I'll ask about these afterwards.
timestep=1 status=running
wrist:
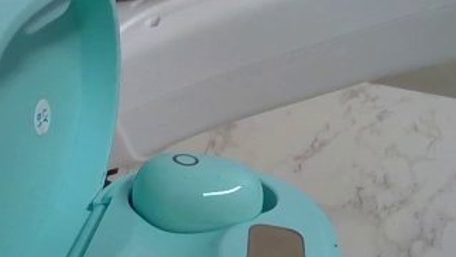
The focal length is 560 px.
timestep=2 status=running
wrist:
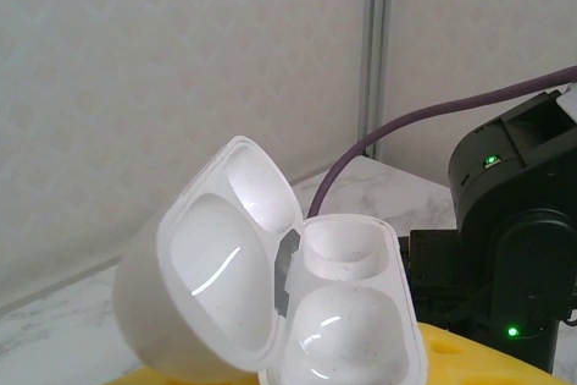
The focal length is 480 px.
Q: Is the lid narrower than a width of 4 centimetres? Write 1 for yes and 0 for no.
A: 1
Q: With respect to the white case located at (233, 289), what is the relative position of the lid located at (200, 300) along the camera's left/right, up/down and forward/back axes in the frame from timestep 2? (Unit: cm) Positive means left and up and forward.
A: [0.3, 0.0, -0.7]
